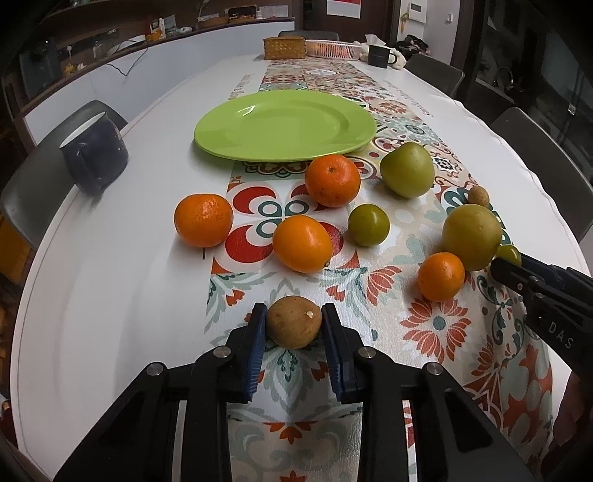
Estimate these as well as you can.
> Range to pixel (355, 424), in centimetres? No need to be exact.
9 centimetres.
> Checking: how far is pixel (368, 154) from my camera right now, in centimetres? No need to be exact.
22 centimetres.
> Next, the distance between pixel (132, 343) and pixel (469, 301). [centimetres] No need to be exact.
24 centimetres.
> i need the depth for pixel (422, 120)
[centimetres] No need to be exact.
31 centimetres.
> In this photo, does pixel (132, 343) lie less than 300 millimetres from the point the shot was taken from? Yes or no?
Yes.
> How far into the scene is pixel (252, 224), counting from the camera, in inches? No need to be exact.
7 inches.
